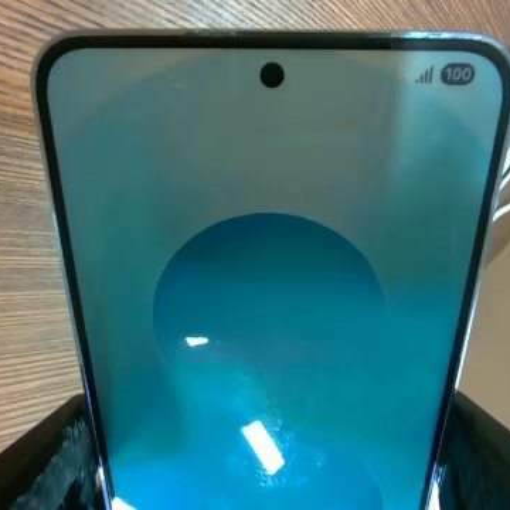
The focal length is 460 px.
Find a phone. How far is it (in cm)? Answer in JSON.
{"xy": [274, 162], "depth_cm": 6.9}
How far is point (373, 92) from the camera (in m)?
0.065
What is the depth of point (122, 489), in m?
0.096
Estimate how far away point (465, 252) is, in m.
0.075
